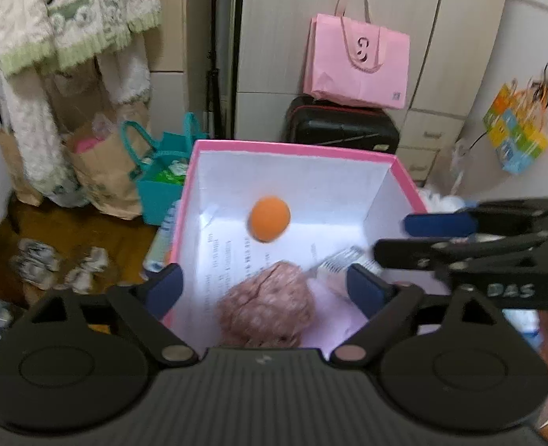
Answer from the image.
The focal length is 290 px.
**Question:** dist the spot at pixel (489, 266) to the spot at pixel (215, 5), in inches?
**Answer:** 45.3

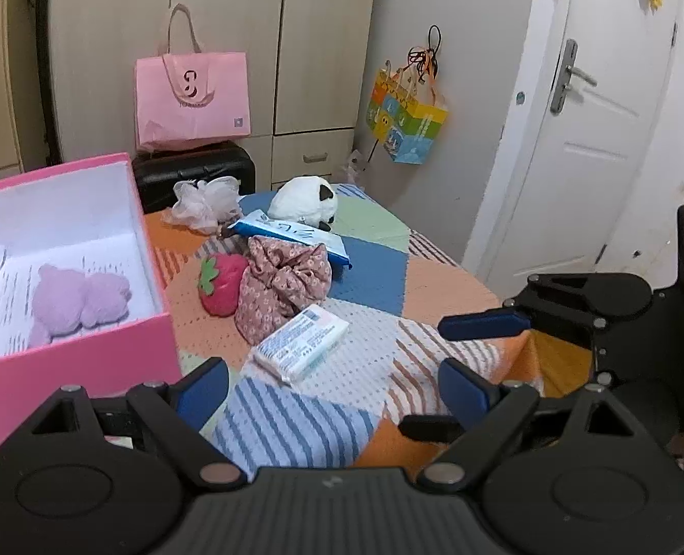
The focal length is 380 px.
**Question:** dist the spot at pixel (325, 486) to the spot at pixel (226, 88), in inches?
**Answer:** 42.6

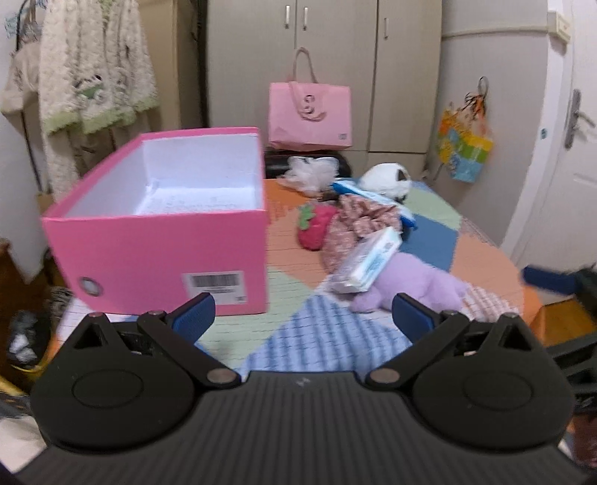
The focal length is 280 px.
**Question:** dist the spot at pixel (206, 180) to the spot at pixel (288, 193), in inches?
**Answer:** 5.7

